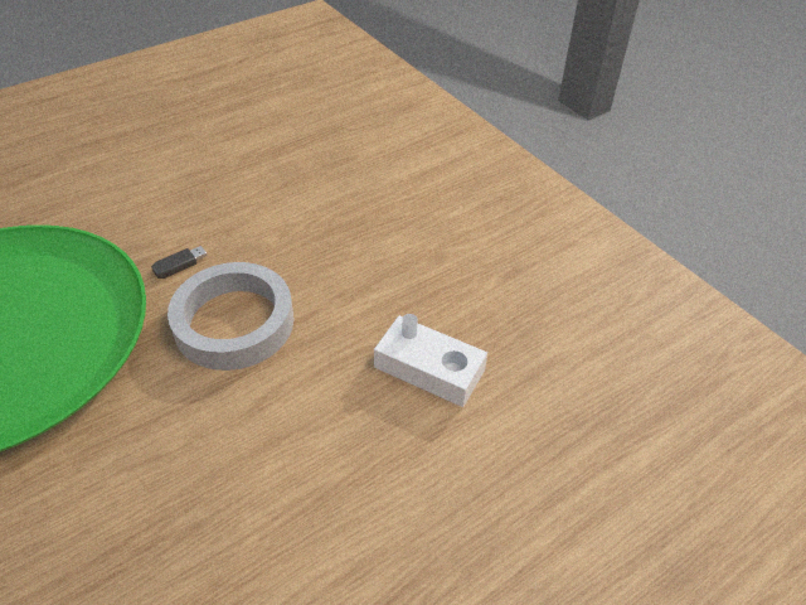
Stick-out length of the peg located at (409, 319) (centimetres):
1.7
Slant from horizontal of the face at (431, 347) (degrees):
0
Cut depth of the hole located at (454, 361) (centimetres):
1.6
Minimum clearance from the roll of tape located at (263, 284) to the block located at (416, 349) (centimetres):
8.0
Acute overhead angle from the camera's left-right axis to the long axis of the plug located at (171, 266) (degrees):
36
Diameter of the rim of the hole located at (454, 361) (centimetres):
2.1
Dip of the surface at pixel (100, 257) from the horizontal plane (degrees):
25
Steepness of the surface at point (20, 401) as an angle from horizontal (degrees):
0
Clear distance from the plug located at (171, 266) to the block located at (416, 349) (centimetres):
20.3
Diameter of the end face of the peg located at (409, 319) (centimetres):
1.3
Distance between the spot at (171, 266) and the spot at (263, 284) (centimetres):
9.5
